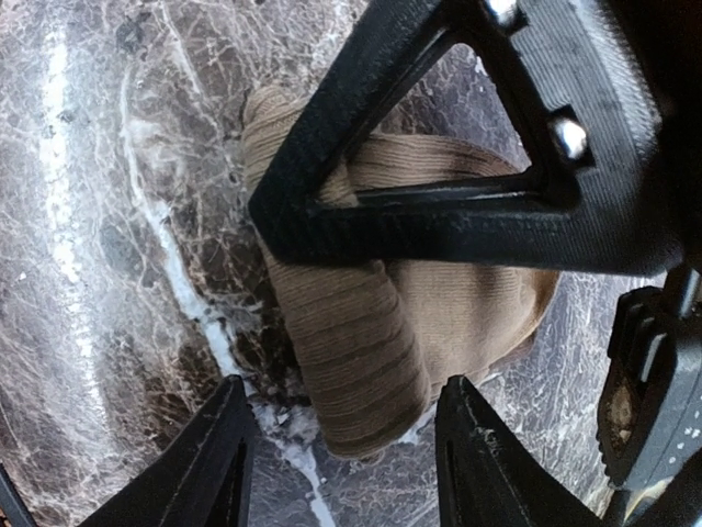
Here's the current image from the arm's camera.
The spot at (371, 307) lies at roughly 83 millimeters from the camera.
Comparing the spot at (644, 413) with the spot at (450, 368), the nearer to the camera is the spot at (644, 413).
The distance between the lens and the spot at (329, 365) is 85 millimeters.
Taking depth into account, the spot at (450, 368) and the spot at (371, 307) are 49 millimeters apart.
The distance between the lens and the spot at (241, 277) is 96 millimeters.
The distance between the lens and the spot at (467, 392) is 78 millimeters.
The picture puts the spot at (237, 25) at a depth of 86 millimeters.
